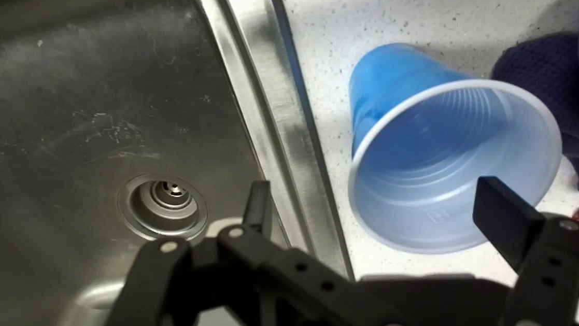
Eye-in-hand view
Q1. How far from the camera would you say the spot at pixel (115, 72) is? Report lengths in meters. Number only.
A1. 0.394

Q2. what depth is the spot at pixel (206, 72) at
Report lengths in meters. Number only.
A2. 0.392

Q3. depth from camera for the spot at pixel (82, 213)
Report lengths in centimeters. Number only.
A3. 50.3

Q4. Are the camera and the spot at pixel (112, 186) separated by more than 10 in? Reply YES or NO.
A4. YES

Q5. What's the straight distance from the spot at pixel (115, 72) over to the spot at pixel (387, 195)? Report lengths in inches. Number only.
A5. 12.5

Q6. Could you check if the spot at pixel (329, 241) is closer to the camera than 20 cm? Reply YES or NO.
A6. NO

